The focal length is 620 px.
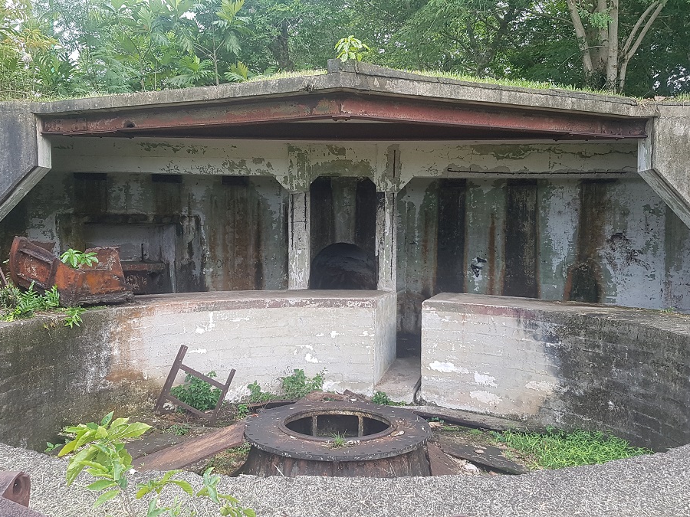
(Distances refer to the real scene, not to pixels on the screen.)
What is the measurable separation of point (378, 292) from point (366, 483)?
6.29 metres

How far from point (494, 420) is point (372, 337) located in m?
1.89

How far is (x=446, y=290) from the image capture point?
11.6 m

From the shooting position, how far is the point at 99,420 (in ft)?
22.8

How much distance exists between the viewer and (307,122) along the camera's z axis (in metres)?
7.57

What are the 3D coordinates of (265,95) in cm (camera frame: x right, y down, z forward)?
(-82, -169, 641)

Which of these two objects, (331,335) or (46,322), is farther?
(331,335)

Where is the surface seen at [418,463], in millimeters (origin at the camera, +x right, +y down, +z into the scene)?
(632, 1745, 5261)

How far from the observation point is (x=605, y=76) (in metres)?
11.3

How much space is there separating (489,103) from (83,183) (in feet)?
23.3

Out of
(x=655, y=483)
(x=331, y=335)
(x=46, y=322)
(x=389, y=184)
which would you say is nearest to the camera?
(x=655, y=483)

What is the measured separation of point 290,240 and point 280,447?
5.25 metres

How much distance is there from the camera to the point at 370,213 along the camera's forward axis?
11.7 meters

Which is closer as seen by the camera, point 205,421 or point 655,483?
point 655,483

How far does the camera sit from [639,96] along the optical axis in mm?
13242

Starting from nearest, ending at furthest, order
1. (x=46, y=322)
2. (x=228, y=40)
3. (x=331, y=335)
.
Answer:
1. (x=46, y=322)
2. (x=331, y=335)
3. (x=228, y=40)

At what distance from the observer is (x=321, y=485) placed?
111 inches

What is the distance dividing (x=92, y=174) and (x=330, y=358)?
5431mm

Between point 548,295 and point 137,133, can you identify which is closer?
point 137,133

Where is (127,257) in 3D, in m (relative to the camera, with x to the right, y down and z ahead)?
(-3.91, -0.01, 11.23)

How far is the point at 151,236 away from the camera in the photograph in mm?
11477

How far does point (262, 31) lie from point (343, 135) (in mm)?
7342

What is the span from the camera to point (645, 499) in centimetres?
269
